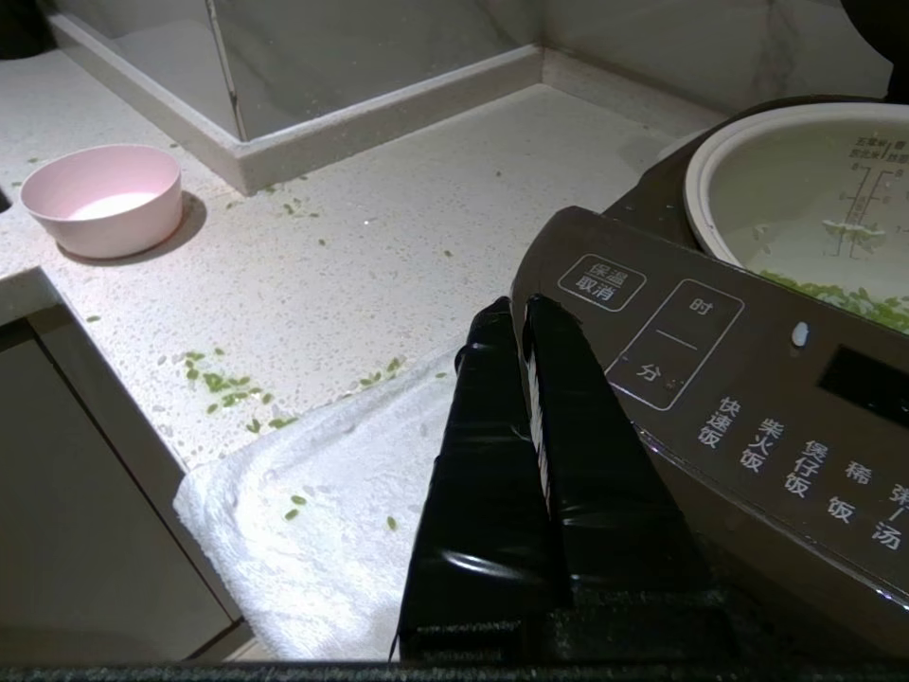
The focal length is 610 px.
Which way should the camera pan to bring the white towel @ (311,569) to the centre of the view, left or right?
Left.
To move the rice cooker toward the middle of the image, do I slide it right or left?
Left.
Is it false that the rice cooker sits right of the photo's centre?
No.
